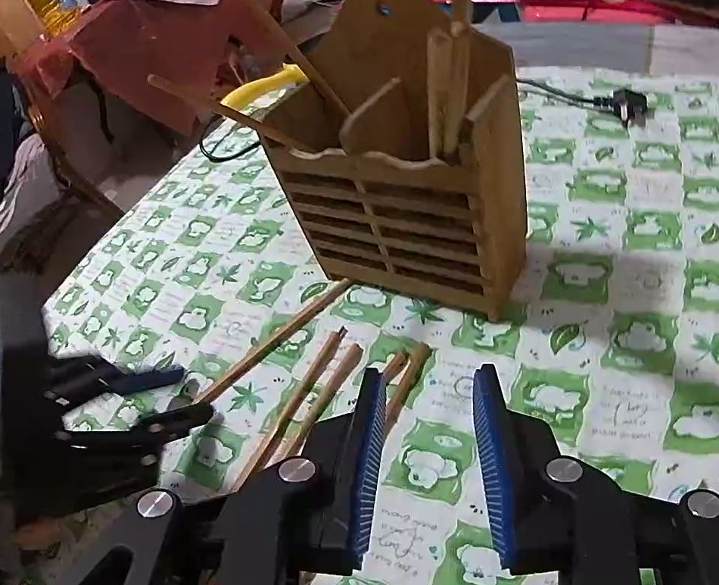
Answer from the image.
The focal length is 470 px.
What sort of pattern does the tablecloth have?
Green and white checks with animals and leaves
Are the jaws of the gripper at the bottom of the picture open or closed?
Open
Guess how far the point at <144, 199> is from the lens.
0.593 m.
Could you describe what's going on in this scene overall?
A slatted wooden holder with a few sticks in it stands on a table covered by a green and white patterned cloth, with more wooden sticks lying in front of it. Black gripper jaws with blue inner pads reach in from the bottom, and another dark gripper is at the left. A black plug lies on the cloth behind, and a reddish cloth hangs in the background.
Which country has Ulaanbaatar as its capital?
Mongolia
